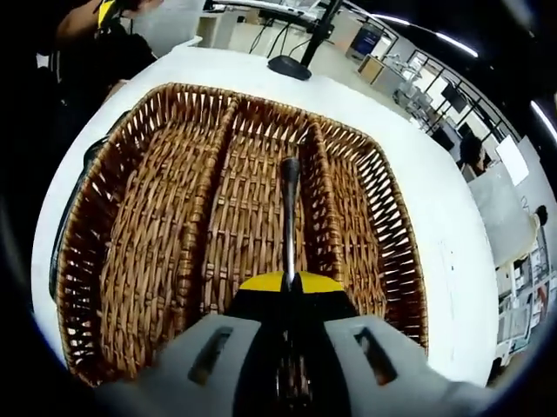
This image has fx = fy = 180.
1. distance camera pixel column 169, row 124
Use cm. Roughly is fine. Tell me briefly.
In this image, the depth of pixel column 169, row 124 is roughly 16 cm.
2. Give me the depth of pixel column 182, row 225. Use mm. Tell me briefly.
The distance from the camera to pixel column 182, row 225 is 119 mm.
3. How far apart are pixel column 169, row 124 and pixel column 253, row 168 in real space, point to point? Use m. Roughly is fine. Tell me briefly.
Measured point to point, pixel column 169, row 124 and pixel column 253, row 168 are 0.11 m apart.
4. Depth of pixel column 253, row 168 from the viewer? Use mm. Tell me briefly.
Measured from the camera, pixel column 253, row 168 is 169 mm away.
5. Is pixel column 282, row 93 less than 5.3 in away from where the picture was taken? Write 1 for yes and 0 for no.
0
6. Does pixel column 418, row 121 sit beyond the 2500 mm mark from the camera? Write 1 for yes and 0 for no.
1
